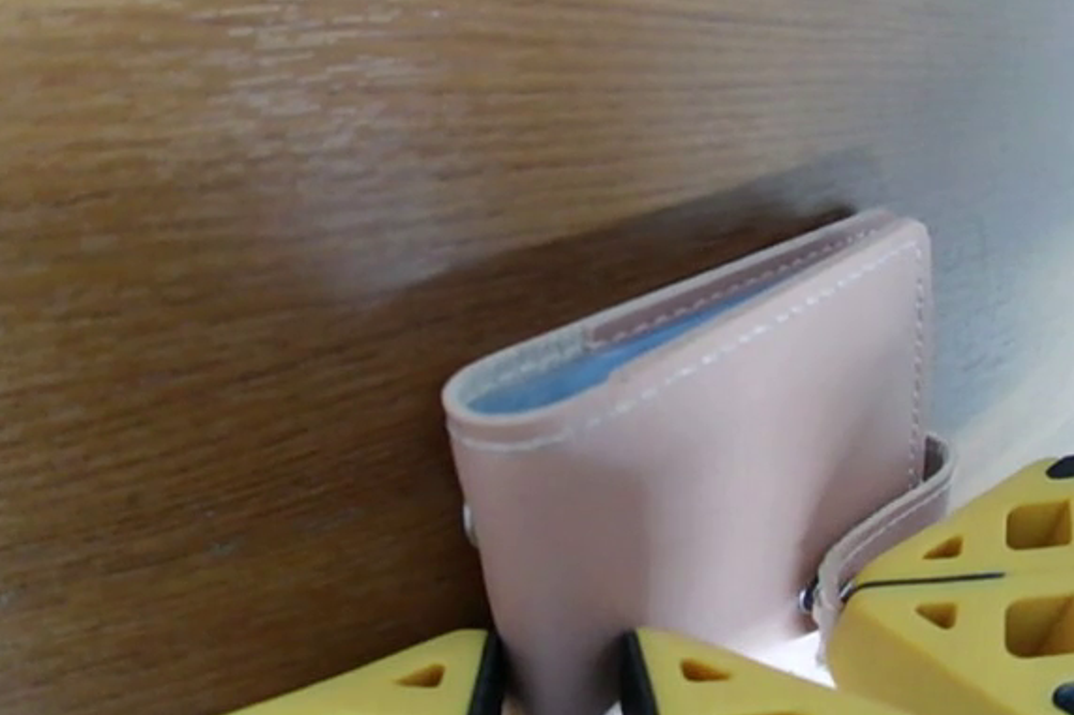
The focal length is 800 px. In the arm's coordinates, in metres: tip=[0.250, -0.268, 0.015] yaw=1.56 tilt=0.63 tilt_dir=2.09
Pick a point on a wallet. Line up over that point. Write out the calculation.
Wallet: pixel (690, 460)
Going straight down, the gripper lands at: (590, 645)
Offset right in the image ≈ 0.007 m
Offset up in the image ≈ 0.028 m
Image right, in the arm's axes = (cos(yaw), sin(yaw)) = (cos(1.56), sin(1.56)) = (0.011, 1.000)
Image up, in the arm's axes = (-sin(yaw), cos(yaw)) = (-1.000, 0.011)
Move = offset right × image right + offset up × image up = 0.007 × (0.011, 1.000) + 0.028 × (-1.000, 0.011) = (-0.028, 0.007) m
Goal = tip + move = (0.250, -0.268) + (-0.028, 0.007) = (0.222, -0.261) m
Distance to move = √((-0.028)² + 0.007²) = 0.029 m
Already lined up (within 0.02 m)? 0.029 ≥ 0.02, so no
